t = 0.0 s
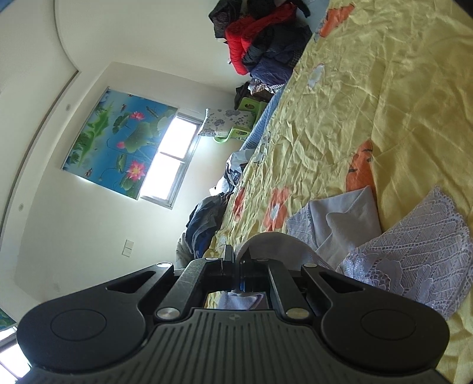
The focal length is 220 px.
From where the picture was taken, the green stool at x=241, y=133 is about 2.10 meters away.
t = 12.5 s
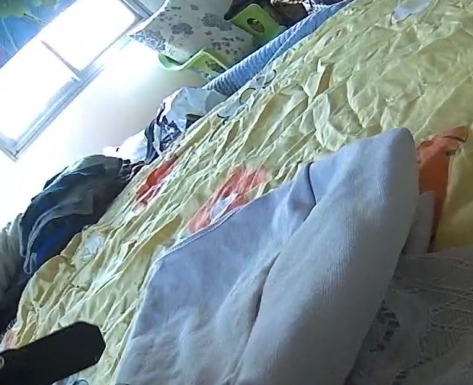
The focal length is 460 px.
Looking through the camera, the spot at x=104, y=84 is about 2.40 meters away.
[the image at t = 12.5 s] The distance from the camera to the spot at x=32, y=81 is 2.24 meters.
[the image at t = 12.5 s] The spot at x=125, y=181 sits 0.95 meters from the camera.
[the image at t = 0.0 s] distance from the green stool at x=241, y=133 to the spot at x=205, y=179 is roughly 0.69 meters
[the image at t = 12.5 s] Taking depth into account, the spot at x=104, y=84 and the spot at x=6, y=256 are 1.38 meters apart.
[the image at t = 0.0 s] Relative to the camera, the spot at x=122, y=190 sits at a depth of 2.23 meters.
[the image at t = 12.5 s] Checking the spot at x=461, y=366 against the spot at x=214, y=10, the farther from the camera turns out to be the spot at x=214, y=10.
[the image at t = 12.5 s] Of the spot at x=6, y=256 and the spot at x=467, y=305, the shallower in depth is the spot at x=467, y=305.
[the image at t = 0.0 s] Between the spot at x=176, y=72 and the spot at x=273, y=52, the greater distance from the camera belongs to the spot at x=176, y=72.
